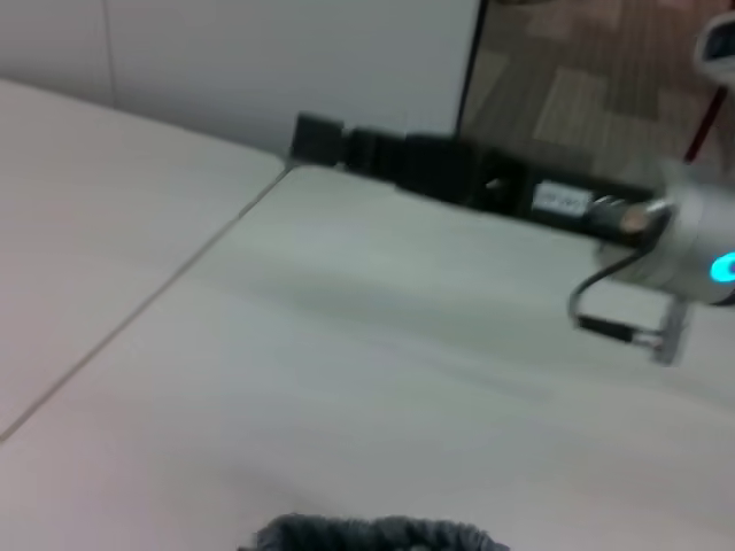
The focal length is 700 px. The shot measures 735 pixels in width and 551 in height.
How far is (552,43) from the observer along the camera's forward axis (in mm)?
3075

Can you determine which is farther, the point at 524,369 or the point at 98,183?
the point at 98,183

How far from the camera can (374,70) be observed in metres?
0.696

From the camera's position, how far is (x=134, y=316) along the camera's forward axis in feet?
1.649

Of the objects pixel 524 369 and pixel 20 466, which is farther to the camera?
pixel 524 369

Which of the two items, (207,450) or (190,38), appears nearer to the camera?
(207,450)

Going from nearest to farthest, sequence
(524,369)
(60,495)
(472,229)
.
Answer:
(60,495)
(524,369)
(472,229)

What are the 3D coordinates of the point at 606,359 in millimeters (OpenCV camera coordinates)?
(178, 58, 507)

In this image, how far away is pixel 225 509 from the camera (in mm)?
380

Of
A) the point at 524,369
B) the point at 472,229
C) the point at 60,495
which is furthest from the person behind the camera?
the point at 472,229

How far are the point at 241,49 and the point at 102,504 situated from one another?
1.631 ft

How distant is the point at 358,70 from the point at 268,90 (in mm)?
104

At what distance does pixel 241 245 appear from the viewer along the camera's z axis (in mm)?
586

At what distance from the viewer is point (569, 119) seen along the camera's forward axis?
2.428 metres

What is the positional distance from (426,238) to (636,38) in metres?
3.057

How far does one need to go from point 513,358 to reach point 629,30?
327.6 cm

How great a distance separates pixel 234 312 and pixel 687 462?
31.6 centimetres

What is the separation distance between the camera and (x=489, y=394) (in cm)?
46.8

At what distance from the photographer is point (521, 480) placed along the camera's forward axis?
413mm

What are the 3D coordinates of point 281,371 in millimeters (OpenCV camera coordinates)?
(-52, 62, 469)

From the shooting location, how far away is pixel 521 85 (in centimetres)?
264.7

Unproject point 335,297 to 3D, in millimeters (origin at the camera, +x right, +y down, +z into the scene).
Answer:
(-18, 15, 539)

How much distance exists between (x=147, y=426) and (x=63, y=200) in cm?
28.5
